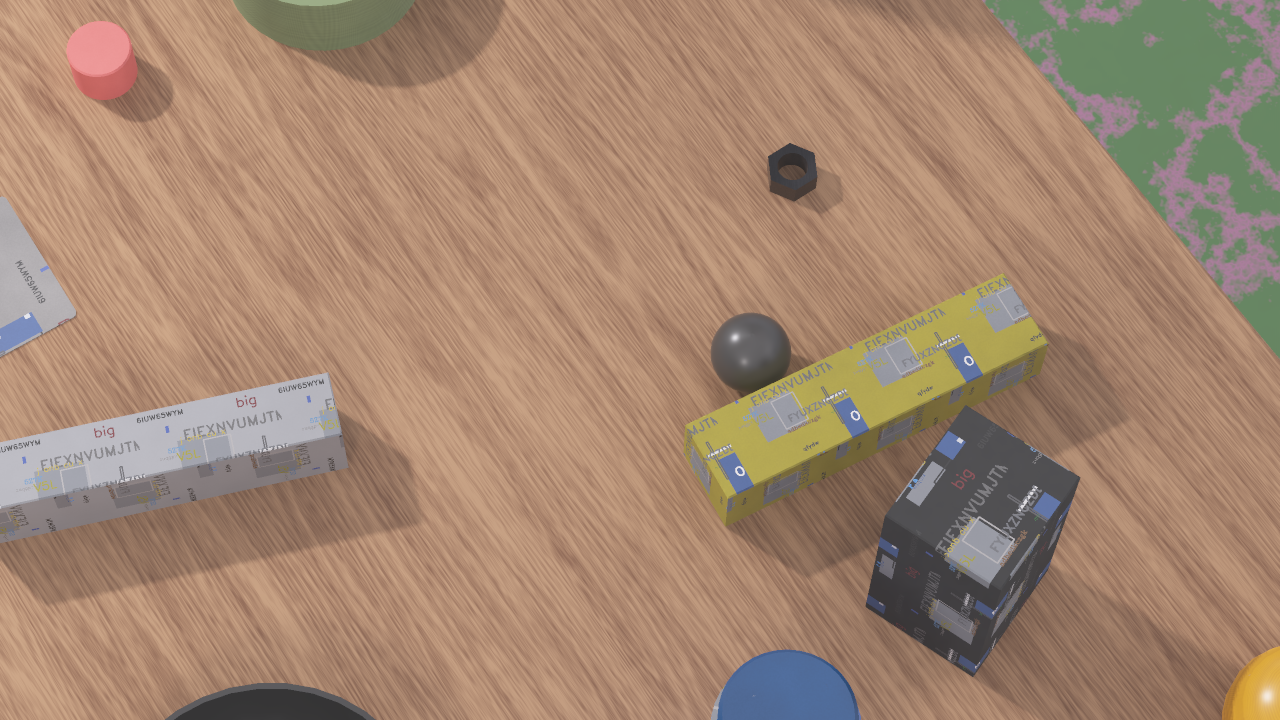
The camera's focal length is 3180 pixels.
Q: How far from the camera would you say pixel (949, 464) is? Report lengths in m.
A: 1.54 metres.
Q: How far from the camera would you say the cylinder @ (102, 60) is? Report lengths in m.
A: 1.75 metres.
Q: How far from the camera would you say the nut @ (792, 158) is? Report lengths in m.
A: 1.75 metres.
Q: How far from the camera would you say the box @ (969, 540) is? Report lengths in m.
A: 1.53 metres.
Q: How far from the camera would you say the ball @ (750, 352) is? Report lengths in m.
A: 1.66 metres.
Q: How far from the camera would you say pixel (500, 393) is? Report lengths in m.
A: 1.69 metres.
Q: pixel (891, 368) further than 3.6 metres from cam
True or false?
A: False.
